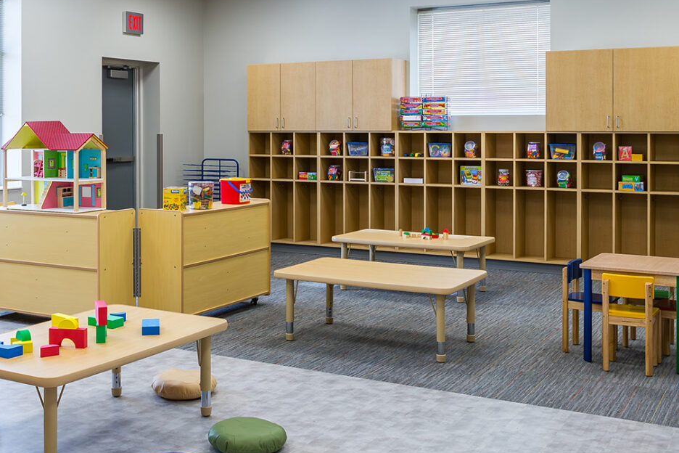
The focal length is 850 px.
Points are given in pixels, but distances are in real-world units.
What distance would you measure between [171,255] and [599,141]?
15.9 feet

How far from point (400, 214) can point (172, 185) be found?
2994 millimetres

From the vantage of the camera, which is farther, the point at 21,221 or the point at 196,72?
the point at 196,72

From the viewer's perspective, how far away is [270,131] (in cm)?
1008

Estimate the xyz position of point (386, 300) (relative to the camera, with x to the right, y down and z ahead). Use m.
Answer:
(0.38, 0.62, 7.28)

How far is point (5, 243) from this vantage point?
6.18 metres

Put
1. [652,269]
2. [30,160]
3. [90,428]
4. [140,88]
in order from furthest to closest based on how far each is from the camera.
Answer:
1. [140,88]
2. [30,160]
3. [652,269]
4. [90,428]

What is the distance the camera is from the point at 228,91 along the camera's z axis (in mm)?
10782

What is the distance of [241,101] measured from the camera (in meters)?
10.7

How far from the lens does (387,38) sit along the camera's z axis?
9.80m

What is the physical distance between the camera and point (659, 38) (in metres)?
8.64

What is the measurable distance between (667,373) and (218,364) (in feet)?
8.65

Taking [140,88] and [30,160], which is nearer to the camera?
[30,160]

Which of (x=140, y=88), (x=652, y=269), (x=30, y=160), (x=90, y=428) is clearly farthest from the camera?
(x=140, y=88)

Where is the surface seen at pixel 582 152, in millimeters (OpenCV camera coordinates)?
(2419, -751, 8800)

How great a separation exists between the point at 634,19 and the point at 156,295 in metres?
5.61

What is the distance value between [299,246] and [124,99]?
107 inches

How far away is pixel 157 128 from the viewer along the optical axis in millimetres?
10157

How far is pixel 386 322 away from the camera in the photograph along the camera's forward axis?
6.48m

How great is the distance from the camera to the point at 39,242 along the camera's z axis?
6.03m

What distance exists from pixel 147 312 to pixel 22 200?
2.51m

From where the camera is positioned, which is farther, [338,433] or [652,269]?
[652,269]

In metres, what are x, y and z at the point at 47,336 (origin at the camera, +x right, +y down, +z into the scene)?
(-1.39, 0.53, 3.99)
